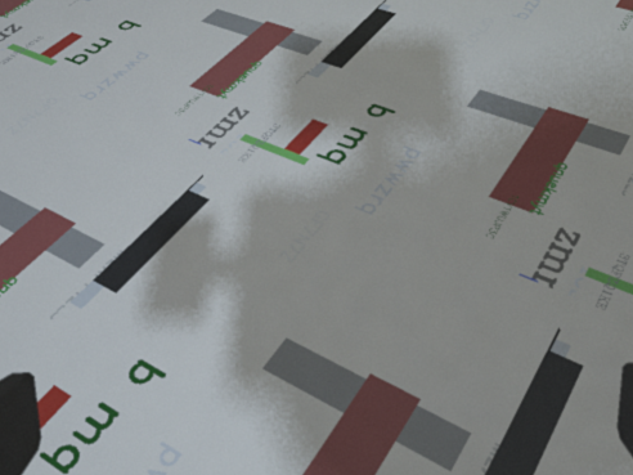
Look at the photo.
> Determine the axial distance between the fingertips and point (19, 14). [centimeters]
33.1 centimeters
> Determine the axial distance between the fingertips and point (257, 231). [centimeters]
17.7 centimeters
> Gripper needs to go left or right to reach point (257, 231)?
Left
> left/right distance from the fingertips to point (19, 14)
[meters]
Left: 0.180 meters
